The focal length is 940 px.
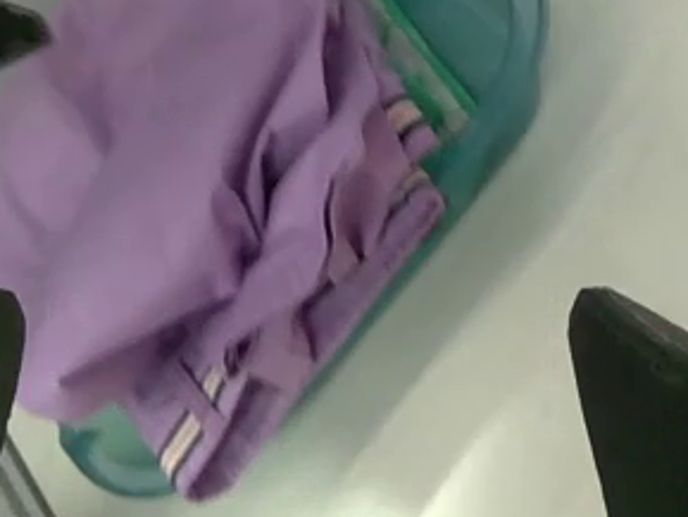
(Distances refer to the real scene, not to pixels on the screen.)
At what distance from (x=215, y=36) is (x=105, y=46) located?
0.217 feet

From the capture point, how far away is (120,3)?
519mm

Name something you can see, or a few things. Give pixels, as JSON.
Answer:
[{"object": "basin", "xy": [496, 65]}]

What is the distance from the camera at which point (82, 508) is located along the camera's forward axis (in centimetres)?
61.9

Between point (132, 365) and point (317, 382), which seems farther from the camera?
point (317, 382)

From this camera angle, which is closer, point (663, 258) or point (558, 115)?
point (663, 258)

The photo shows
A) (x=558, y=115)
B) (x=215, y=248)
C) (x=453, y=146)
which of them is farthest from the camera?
(x=558, y=115)

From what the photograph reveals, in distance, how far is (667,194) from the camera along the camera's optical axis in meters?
0.466

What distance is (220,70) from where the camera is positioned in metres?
0.479

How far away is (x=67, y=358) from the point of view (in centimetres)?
44.8

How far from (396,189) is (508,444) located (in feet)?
0.491

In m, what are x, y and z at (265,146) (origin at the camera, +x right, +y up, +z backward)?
(-0.036, 0.052, -0.429)

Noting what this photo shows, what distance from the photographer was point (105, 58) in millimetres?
516

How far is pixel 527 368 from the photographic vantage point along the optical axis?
48.3 centimetres

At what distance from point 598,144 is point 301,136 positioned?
16.7cm

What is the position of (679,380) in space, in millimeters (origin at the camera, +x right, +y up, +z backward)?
(39, -14, -110)

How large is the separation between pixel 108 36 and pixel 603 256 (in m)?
0.295

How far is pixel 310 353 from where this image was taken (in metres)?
0.440
